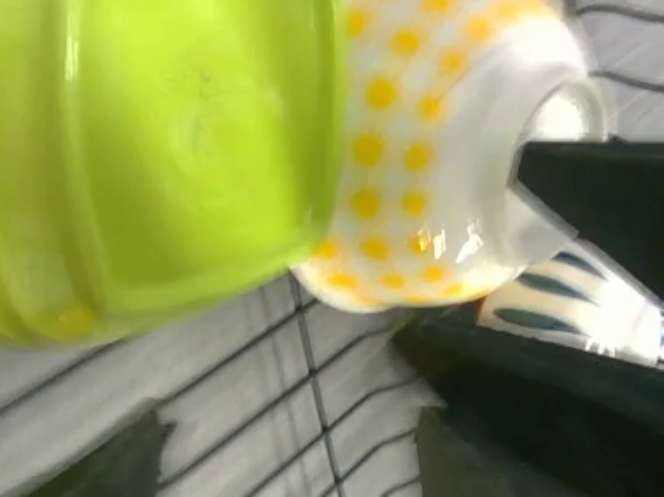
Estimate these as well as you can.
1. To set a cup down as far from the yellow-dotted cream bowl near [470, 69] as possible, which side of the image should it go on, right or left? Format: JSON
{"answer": "left"}
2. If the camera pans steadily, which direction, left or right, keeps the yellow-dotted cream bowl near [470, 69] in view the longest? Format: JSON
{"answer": "right"}
